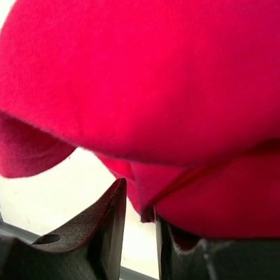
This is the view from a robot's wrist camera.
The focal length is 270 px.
In this image, how far are the gripper's fingertips from the red cloth located at (205, 75)? Answer: Approx. 9.3 cm
